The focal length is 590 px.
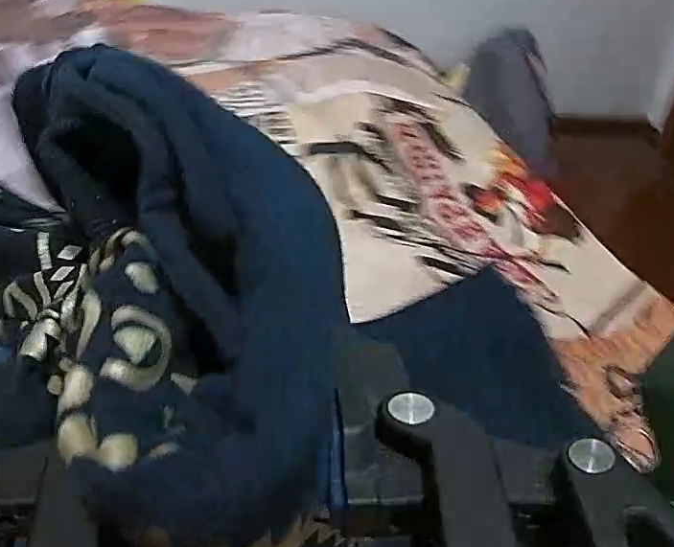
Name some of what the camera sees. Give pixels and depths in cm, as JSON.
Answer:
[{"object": "bed", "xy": [426, 153], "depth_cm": 61.0}]

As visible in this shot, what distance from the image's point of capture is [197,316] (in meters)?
0.086

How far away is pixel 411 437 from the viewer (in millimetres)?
81

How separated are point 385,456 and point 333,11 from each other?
1.536 meters

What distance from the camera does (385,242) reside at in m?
0.486

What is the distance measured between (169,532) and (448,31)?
1.718 m

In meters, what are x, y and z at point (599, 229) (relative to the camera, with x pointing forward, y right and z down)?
(1.578, 0.757, -0.096)

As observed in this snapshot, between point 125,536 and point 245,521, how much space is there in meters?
0.016

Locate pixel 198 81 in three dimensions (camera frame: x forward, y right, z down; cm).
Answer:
(61.0, -15.2, -20.9)

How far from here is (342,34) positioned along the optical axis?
0.718 m

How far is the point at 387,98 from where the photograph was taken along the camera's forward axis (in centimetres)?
62.6

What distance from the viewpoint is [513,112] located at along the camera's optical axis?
4.926 ft

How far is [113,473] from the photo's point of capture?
0.066 metres

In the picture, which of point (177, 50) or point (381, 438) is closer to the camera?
point (381, 438)

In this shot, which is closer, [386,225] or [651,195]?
[386,225]

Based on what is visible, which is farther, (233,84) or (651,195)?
(651,195)

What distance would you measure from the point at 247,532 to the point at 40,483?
2.7cm

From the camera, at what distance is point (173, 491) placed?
2.64 inches
